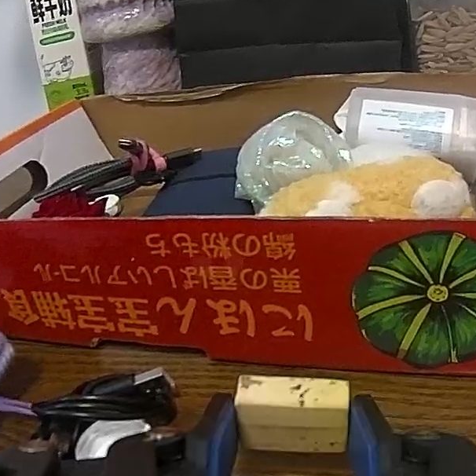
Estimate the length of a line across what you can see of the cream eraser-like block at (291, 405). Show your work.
Real span ~ 2.0 cm
Opposite edges: (290, 452), (293, 377)
Span in pixels = sqrt((293 - 290)**2 + (452 - 377)**2) = 75 px
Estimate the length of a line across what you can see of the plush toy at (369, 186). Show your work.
Real span ~ 8.4 cm
Opposite edges: (280, 188), (468, 185)
Span in pixels = sqrt((468 - 280)**2 + (188 - 185)**2) = 188 px
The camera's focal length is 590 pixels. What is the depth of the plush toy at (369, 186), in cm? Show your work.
Distance from the camera = focal length * real span / span in pixels = 590 * 8.4 / 188 = 26.4 cm
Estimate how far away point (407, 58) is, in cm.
59.4
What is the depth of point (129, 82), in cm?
68.0
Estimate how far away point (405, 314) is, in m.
0.213
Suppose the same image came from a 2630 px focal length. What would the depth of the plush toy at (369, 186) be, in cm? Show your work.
Distance from the camera = focal length * real span / span in pixels = 2630 * 8.4 / 188 = 117.5 cm
